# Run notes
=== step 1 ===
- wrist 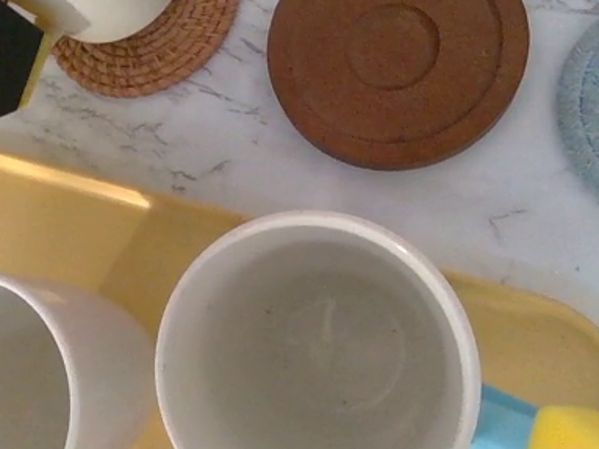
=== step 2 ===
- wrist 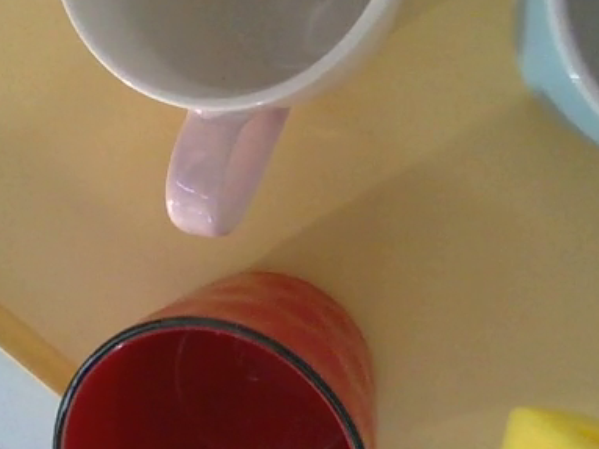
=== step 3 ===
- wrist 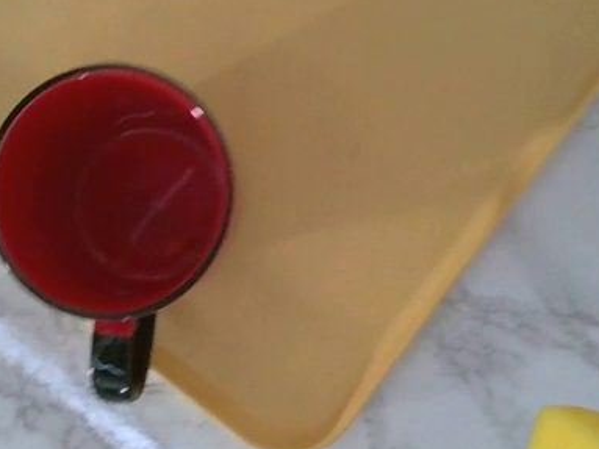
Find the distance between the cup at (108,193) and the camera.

11.1 in

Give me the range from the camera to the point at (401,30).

11.6 in

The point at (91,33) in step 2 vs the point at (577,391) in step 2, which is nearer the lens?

the point at (91,33) in step 2

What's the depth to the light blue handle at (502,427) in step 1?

6.4 in

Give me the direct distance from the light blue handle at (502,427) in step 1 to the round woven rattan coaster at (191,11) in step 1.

8.9 in

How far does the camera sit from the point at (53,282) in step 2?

10.1 in

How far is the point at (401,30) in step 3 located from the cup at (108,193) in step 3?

6.2 in

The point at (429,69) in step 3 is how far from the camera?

11.6 in

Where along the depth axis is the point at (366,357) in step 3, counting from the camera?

11.4 in

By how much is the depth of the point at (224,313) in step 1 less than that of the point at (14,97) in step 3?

3.5 in

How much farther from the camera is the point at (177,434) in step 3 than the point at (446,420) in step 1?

5.1 in

